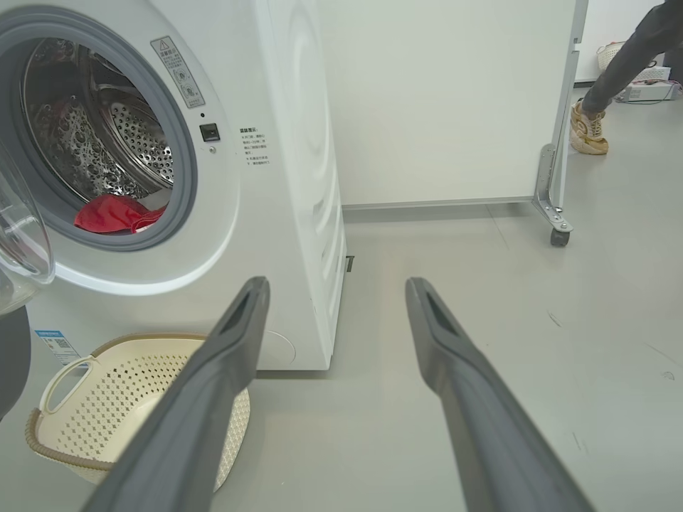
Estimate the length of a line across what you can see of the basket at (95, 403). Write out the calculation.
True size ≈ 22.8 cm
Edges: (54, 460), (146, 335)
Apparent size = √((146 − 54)² + (460 − 335)²) = 155 px
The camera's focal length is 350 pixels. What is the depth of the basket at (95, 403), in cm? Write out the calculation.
Depth = focal length × true size / apparent size = 350 × 22.8 / 155 = 51.5 cm
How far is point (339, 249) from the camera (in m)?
0.830
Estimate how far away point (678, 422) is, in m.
0.492
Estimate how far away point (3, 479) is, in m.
0.557
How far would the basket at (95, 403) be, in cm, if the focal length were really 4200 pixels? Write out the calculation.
Depth = focal length × true size / apparent size = 4200 × 22.8 / 155 = 617.8 cm
